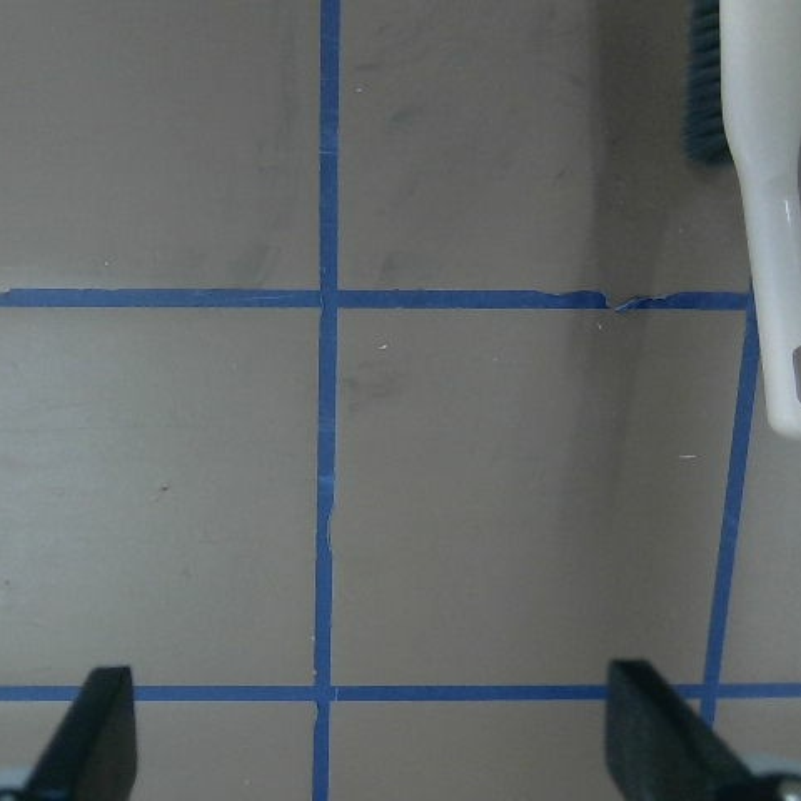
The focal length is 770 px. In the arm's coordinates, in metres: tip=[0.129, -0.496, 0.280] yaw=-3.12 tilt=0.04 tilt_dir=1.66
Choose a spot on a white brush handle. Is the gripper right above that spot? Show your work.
White brush handle: pixel (763, 32)
Going straight down, the gripper lands at: (330, 436)
Error right in the image ≈ 0.199 m
Error up in the image ≈ 0.196 m
Image right, in the arm's axes = (cos(yaw), sin(yaw)) = (cos(-3.12), sin(-3.12)) = (-1.000, -0.022)
Image up, in the arm's axes = (-sin(yaw), cos(yaw)) = (0.022, -1.000)
Move = error right × image right + error up × image up = 0.199 × (-1.000, -0.022) + 0.196 × (0.022, -1.000) = (-0.195, -0.200) m
Target = tip + move = (0.129, -0.496) + (-0.195, -0.200) = (-0.066, -0.696) m
Length of the move = √((-0.195)² + (-0.200)²) = 0.279 m
Lined up (within 0.02 m)? 0.279 ≥ 0.02, so no
